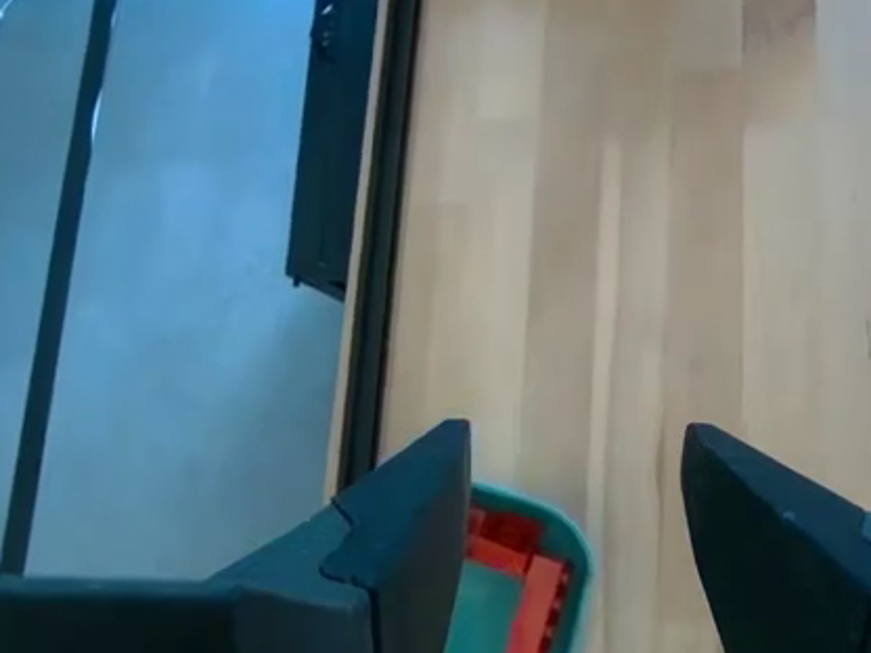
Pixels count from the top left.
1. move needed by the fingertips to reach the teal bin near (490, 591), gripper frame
0.028 meters to the left, 0.245 meters down, 0.253 meters forward.
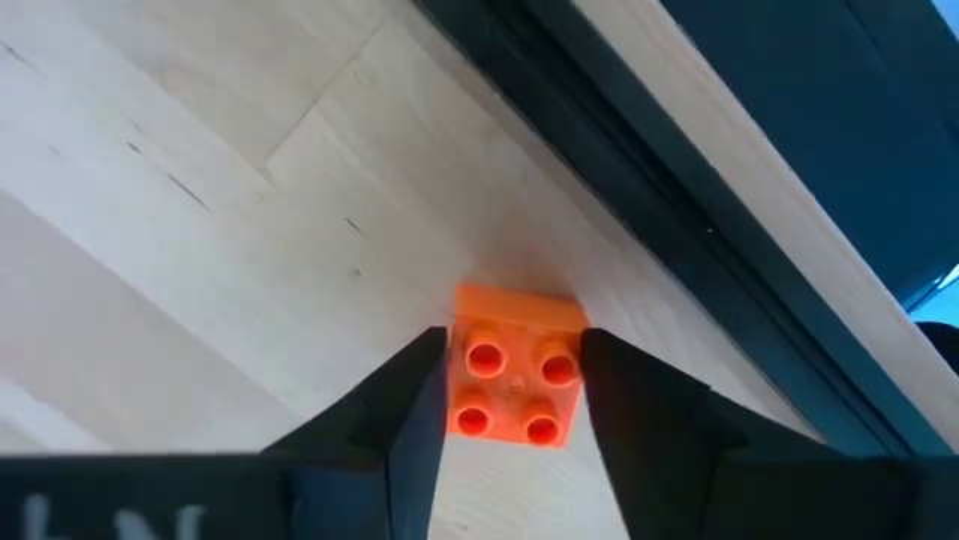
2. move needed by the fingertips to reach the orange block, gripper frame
0.002 meters to the left, 0.006 meters down, 0.005 meters back.
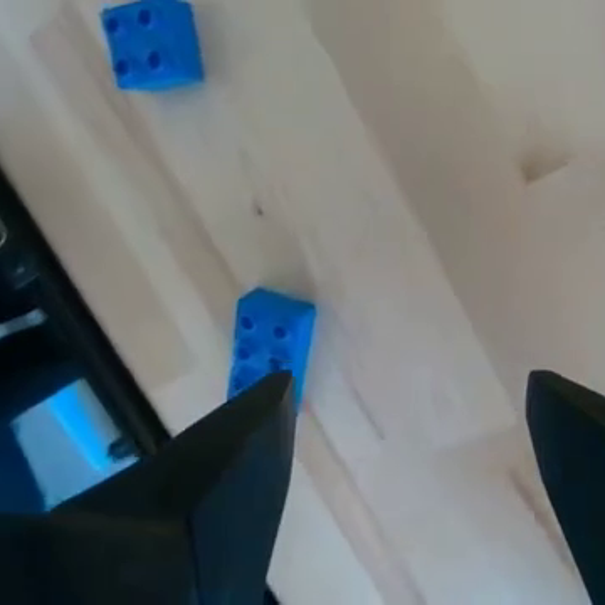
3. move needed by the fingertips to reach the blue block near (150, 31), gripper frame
0.102 meters to the left, 0.081 meters up, 0.153 meters forward.
